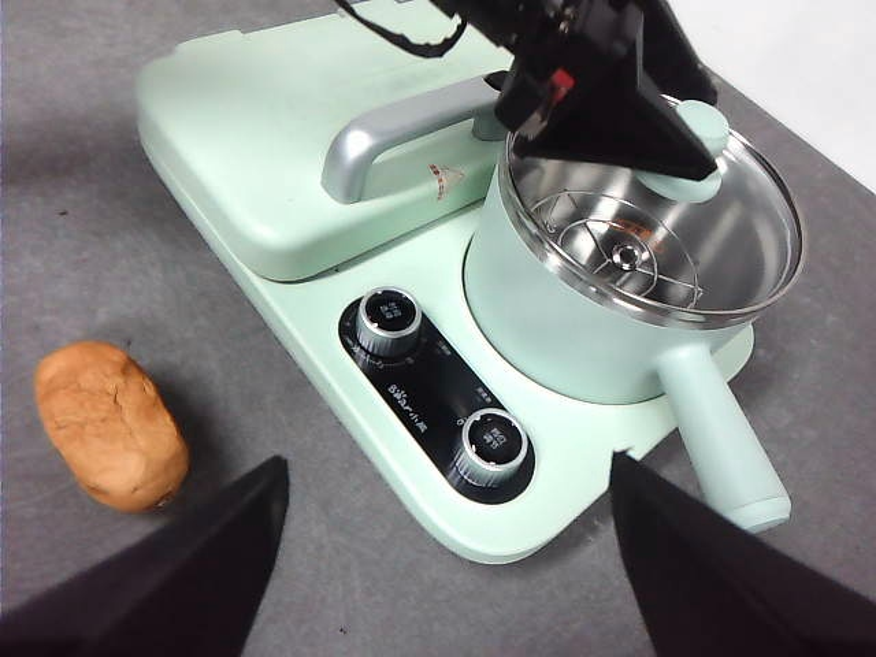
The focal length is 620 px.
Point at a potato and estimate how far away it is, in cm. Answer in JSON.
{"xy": [104, 416], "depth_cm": 29.0}
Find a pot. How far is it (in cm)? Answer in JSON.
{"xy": [609, 286], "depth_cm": 26.9}
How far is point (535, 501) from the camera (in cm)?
30.3
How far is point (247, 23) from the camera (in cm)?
55.7
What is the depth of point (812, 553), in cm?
38.2
